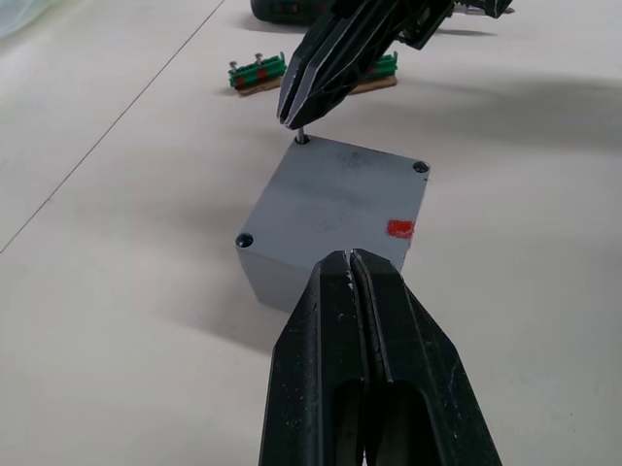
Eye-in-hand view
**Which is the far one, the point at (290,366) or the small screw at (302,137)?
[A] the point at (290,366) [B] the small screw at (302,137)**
[B] the small screw at (302,137)

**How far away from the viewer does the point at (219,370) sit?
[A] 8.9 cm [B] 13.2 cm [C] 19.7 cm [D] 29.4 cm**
[C] 19.7 cm

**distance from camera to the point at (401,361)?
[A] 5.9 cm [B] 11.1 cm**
[A] 5.9 cm

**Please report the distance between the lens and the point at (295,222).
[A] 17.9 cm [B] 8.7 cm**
[A] 17.9 cm

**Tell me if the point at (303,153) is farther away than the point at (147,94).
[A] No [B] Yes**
[A] No

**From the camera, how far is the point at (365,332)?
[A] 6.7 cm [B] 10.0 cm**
[A] 6.7 cm

